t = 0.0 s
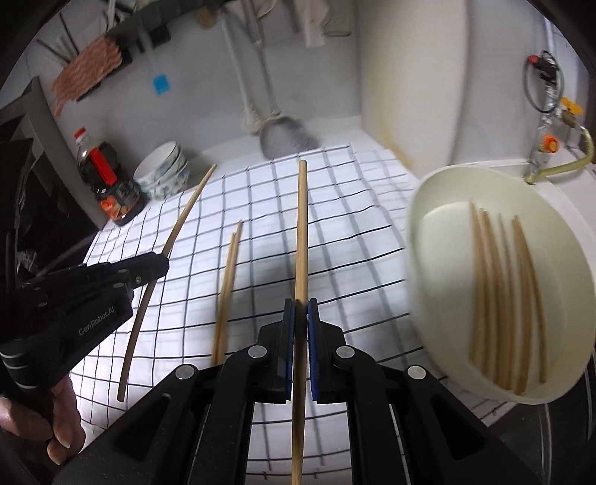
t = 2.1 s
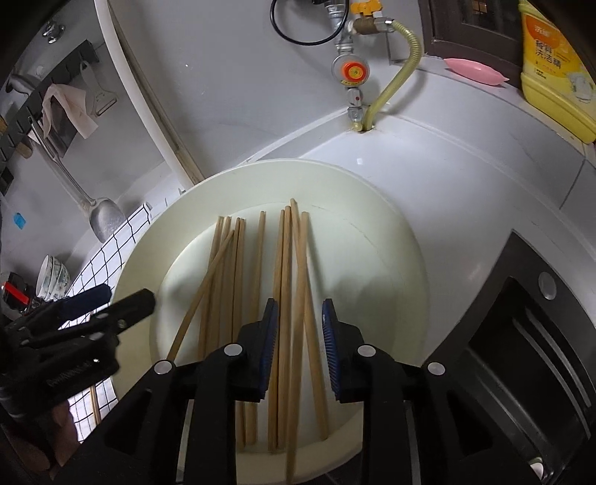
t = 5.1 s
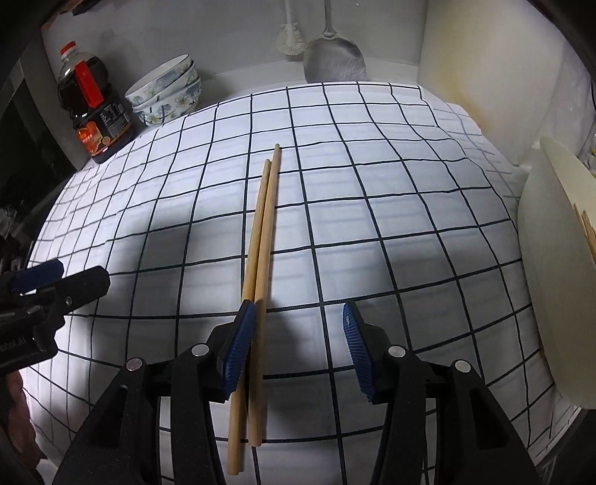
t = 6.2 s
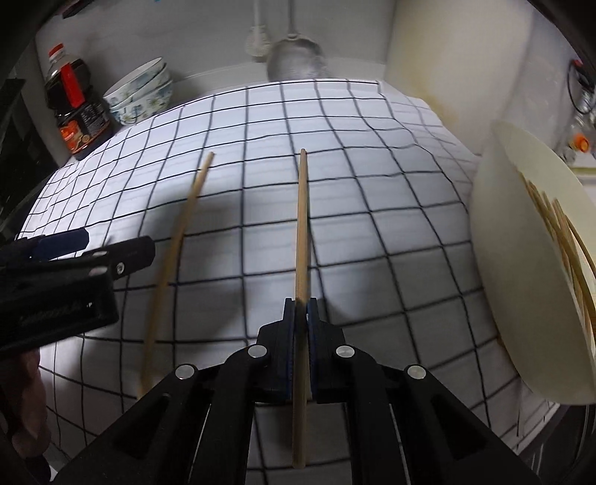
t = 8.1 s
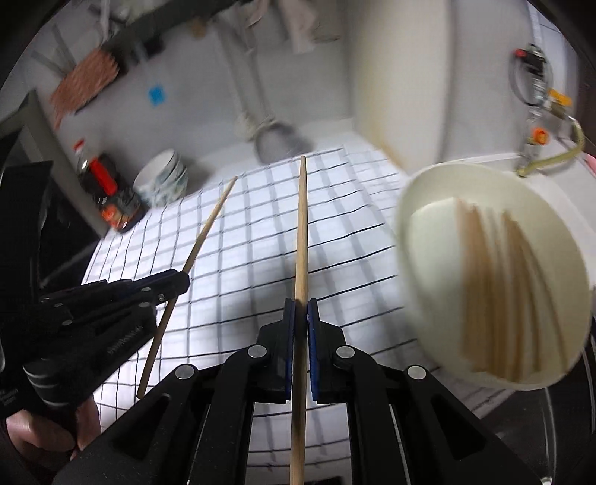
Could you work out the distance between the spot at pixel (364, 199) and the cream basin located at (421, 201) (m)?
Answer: 0.091
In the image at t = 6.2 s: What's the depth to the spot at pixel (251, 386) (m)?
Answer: 0.062
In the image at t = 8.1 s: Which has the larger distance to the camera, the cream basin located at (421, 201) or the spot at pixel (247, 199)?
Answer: spot at pixel (247, 199)
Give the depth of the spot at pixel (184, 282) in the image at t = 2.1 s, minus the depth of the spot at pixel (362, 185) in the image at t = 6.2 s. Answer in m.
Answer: 0.065
